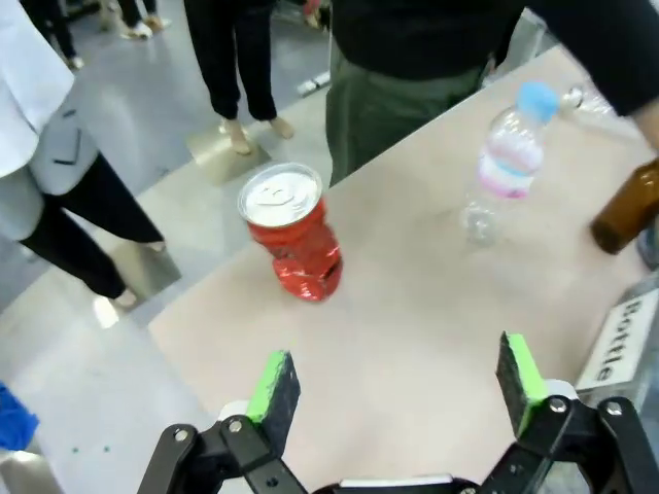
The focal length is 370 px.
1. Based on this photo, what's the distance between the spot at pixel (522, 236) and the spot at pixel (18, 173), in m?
0.940 m
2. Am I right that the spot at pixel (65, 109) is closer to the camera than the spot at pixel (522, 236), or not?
No
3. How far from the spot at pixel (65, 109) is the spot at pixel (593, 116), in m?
1.072 m
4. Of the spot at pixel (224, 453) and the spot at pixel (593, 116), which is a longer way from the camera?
The spot at pixel (593, 116)
